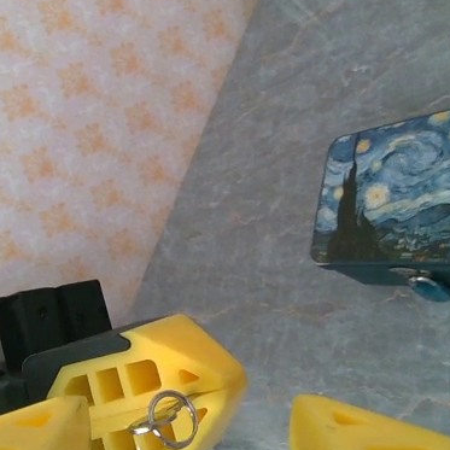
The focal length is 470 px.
Input: Would the test x > width / 2 evaluate to true for the night-sky tin box @ (437,194)?
Output: yes
Input: For someone behind the camera facing the same way, is the night-sky tin box @ (437,194) on their right-hand side?
Output: yes
